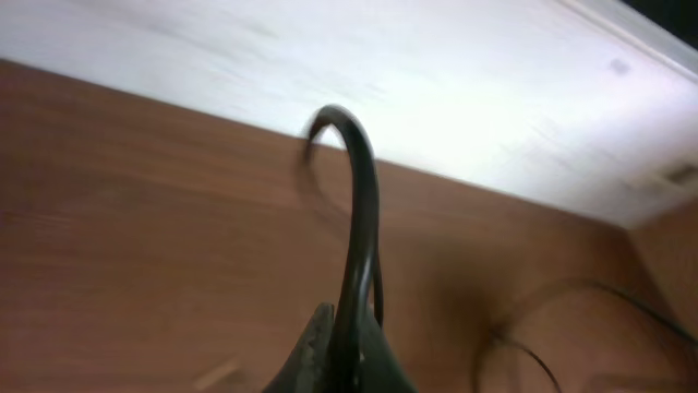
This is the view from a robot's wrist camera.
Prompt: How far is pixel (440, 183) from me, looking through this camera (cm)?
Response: 74.6

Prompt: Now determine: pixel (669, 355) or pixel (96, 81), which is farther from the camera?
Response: pixel (669, 355)

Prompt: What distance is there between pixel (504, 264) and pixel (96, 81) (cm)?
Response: 76.1

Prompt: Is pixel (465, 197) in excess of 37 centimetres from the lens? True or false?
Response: true

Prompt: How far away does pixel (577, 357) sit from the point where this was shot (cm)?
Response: 64.4

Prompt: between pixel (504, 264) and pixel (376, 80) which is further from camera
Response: pixel (504, 264)

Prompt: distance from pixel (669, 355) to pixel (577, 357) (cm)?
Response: 31.6

